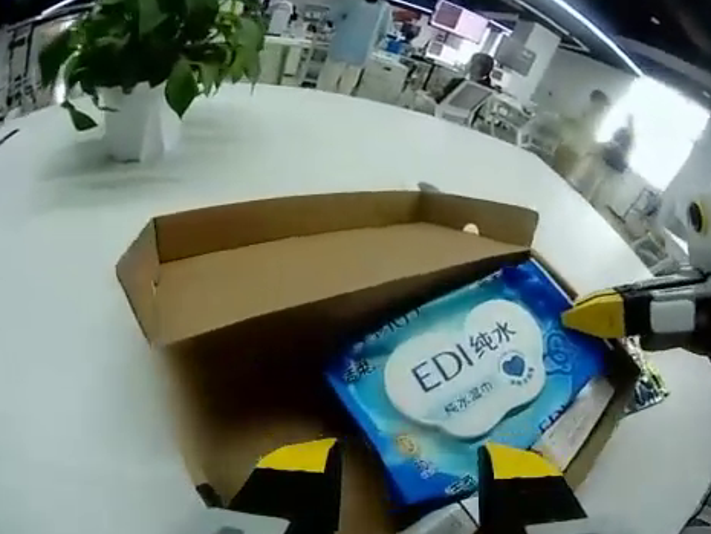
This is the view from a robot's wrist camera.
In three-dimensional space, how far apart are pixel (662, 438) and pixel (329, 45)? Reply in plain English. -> Measured point to point, pixel (662, 438) and pixel (329, 45) are 2.776 meters apart.
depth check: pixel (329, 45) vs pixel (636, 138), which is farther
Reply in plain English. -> Between pixel (329, 45) and pixel (636, 138), the object deeper in the scene is pixel (636, 138).
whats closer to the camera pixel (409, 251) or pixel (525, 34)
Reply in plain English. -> Of pixel (409, 251) and pixel (525, 34), the one in front from the camera's view is pixel (409, 251).
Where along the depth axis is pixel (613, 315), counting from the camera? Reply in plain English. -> Pixel (613, 315) is at a depth of 0.153 meters.
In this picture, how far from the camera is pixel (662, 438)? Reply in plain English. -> From where the picture was taken, pixel (662, 438) is about 0.216 meters away.
